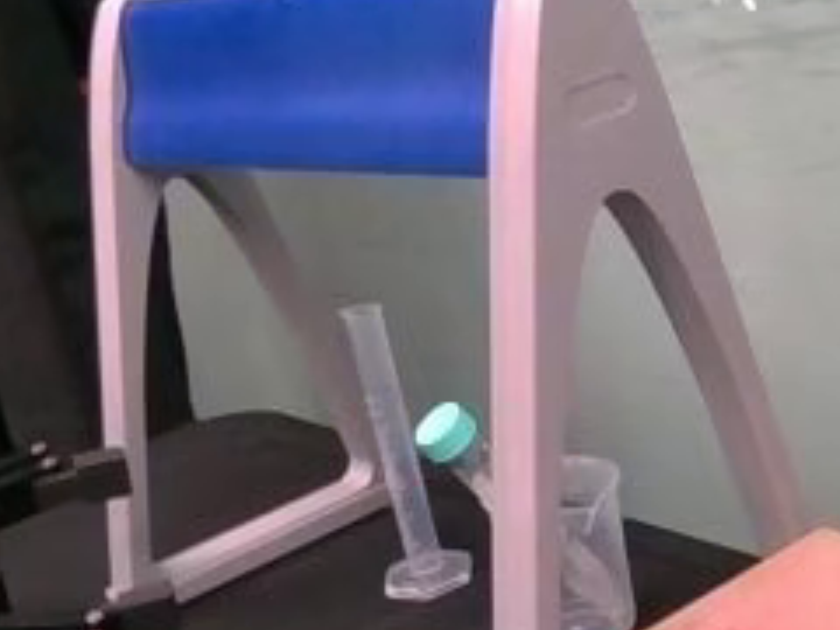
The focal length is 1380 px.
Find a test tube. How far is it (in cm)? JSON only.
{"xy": [428, 572], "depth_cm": 63.6}
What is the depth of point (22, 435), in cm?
101.2
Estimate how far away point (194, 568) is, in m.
0.67
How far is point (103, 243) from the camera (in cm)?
61.6
